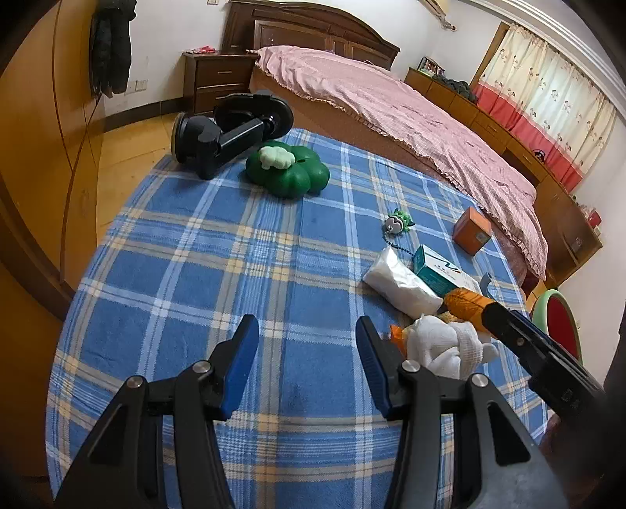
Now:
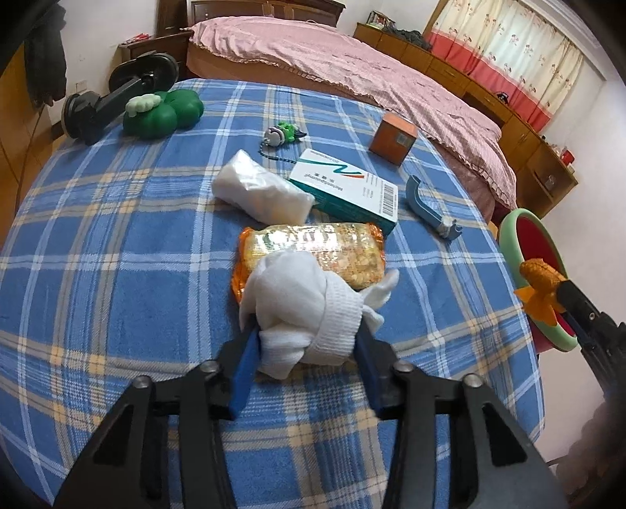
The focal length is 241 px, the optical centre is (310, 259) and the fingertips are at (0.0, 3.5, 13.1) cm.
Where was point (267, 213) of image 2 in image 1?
[406, 305]
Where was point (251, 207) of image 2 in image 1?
[395, 298]
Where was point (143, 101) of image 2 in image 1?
[281, 158]
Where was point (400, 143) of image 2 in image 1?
[478, 239]
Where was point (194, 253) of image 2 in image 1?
[353, 331]
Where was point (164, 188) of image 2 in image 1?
[315, 262]
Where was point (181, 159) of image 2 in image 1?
[321, 232]
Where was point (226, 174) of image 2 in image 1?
[382, 269]
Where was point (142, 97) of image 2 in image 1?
[275, 150]
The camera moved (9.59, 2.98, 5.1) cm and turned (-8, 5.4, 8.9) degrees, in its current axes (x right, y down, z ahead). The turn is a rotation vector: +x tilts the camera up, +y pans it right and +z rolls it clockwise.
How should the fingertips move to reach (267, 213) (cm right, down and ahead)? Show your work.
Same point in image 1: (406, 305)
Lens distortion: too large to triangulate
Depth ≈ 15.2 cm
Right of the camera = (x − centre x) × depth ÷ focal length = (267 − 310) × 15.2 ÷ 241 = -2.7 cm
Down from the camera = (y − centre y) × depth ÷ focal length = (213 − 259) × 15.2 ÷ 241 = -2.9 cm
Offset = (right, down, depth) − fingertips = (-2.7, -2.9, 15.2) − (0.0, 3.5, 13.1) = (-2.7, -6.4, 2.1) cm
Would the fingertips close on that exact spot? no
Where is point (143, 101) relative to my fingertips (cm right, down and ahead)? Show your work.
Same point in image 1: (281, 158)
Lens distortion: too large to triangulate
Depth ≈ 15.3 cm
Right of the camera ≈ -16.3 cm
Down from the camera ≈ -15.3 cm
Offset = (right, down, depth) − fingertips = (-16.3, -15.3, 15.3) − (0.0, 3.5, 13.1) = (-16.3, -18.8, 2.2) cm
Would the fingertips close on that exact spot? no
